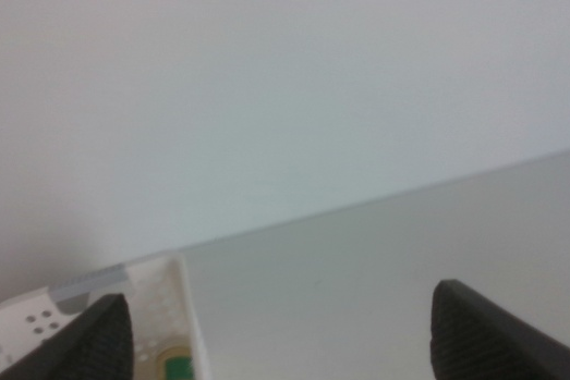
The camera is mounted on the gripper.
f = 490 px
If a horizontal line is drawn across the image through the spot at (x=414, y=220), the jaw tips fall below it.
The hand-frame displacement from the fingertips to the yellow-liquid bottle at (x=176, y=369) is 9 centimetres left, 25 centimetres down and 27 centimetres forward.
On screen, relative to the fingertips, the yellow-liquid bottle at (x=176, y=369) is lower.
